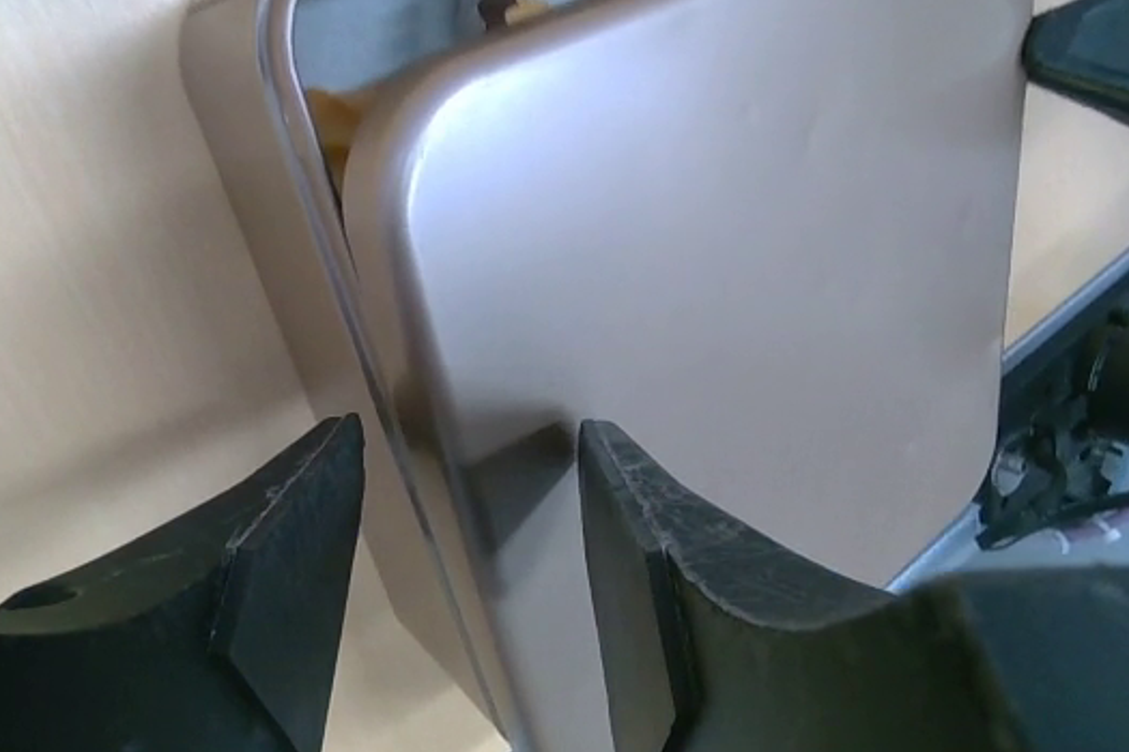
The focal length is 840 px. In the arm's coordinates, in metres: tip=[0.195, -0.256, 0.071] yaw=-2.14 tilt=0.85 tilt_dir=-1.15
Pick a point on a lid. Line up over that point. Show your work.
Lid: pixel (699, 211)
Where the gripper would land: (469, 434)
Error right in the image: about 0.041 m
Error up in the image: about 0.038 m
Image right, in the arm's axes = (cos(yaw), sin(yaw)) = (cos(-2.14), sin(-2.14)) = (-0.539, -0.842)
Image up, in the arm's axes = (-sin(yaw), cos(yaw)) = (0.842, -0.539)
Move = error right * image right + error up * image up = 0.041 * (-0.539, -0.842) + 0.038 * (0.842, -0.539) = (0.010, -0.055) m
Target = tip + move = (0.195, -0.256) + (0.010, -0.055) = (0.205, -0.311) m
Length of the move = sqrt(0.010^2 + (-0.055)^2) = 0.056 m
Lined up before the move (within 0.02 m)? 0.056 >= 0.02, so no
